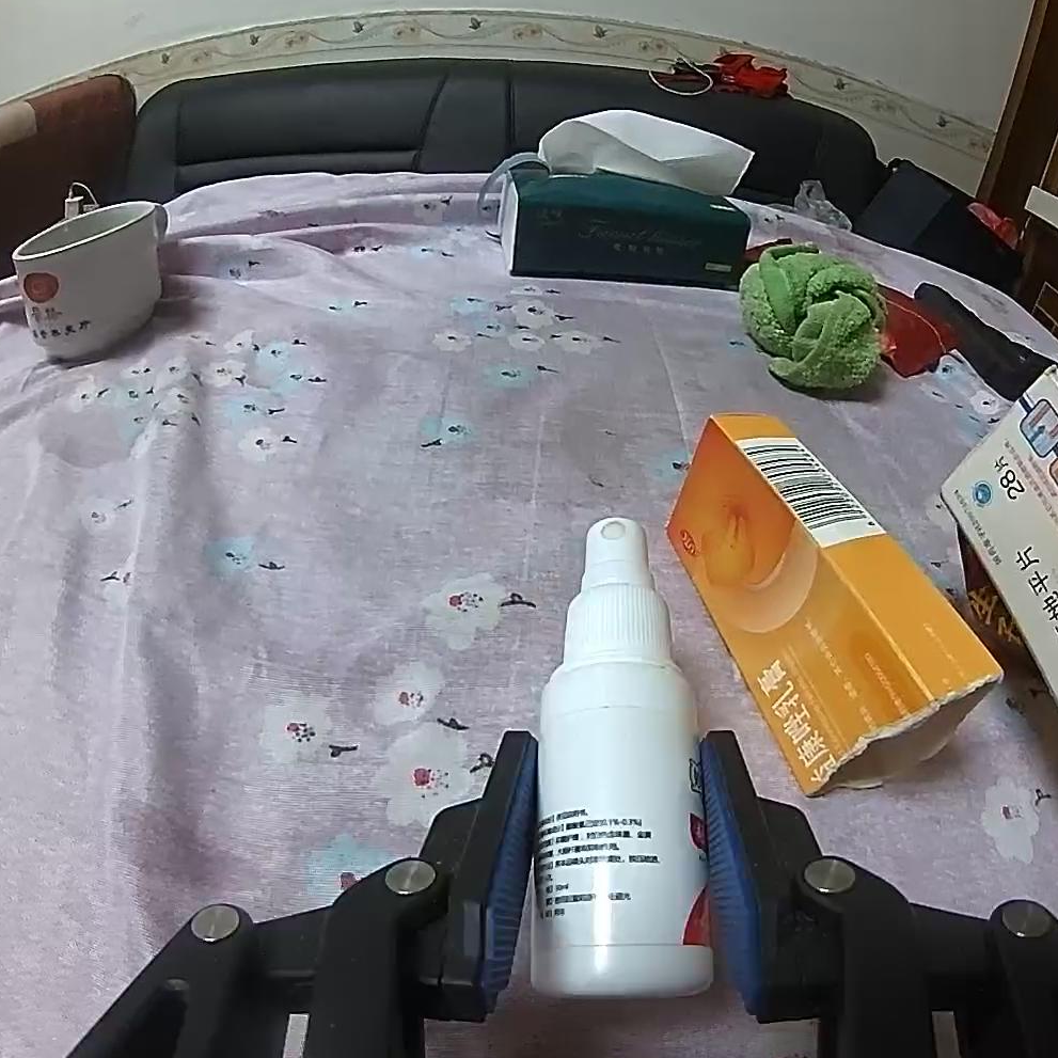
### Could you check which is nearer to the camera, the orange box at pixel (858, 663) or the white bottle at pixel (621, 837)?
The white bottle.

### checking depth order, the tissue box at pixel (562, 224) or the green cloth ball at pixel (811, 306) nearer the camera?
The green cloth ball, by the look of it.

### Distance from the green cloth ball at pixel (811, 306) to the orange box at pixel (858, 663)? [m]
Just about 0.214 meters.

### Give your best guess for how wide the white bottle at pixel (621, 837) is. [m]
That'd be about 0.027 meters.

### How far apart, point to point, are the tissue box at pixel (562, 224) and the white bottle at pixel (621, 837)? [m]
About 0.344 meters.

